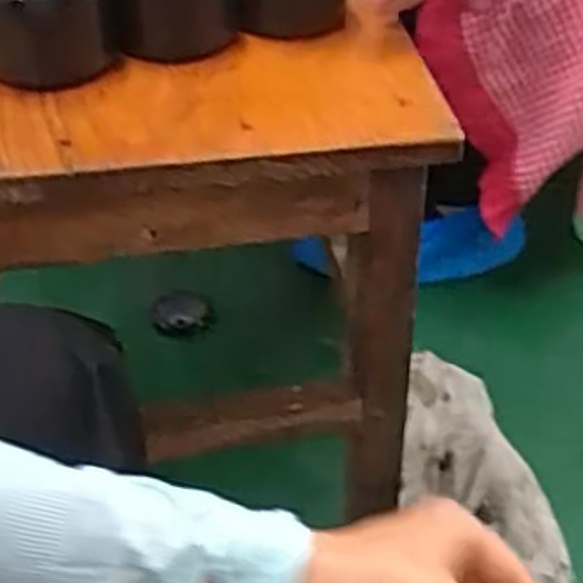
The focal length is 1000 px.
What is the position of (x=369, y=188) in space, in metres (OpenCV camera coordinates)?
(0.041, -0.053, 0.519)

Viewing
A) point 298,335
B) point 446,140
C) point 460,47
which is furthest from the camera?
point 298,335

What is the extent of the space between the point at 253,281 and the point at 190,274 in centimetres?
6.7

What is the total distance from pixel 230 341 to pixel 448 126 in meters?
0.59

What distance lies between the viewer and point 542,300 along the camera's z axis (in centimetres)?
108.4

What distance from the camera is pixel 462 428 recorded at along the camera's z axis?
0.92m

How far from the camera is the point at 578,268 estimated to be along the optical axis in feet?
3.66

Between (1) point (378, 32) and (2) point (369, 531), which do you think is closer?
(2) point (369, 531)

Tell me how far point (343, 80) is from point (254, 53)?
5.4cm

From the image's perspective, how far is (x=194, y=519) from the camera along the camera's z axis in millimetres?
389

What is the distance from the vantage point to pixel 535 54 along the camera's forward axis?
94.3 cm

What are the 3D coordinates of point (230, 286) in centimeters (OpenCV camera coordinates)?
(-6.4, -0.5, 106.8)

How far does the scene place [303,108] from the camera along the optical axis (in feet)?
1.68

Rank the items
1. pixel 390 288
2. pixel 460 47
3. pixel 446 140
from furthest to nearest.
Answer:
pixel 460 47 > pixel 390 288 > pixel 446 140

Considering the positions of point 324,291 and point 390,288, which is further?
point 324,291

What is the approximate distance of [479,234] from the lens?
105.3cm

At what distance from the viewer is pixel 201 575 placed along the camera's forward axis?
1.257ft

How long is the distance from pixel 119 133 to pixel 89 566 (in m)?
0.21

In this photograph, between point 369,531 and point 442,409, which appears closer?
point 369,531

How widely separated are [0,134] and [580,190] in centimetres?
79.7

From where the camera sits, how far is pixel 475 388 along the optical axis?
965mm

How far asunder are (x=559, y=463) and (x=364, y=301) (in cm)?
46.6

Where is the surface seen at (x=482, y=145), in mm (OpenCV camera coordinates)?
(193, -147, 1000)
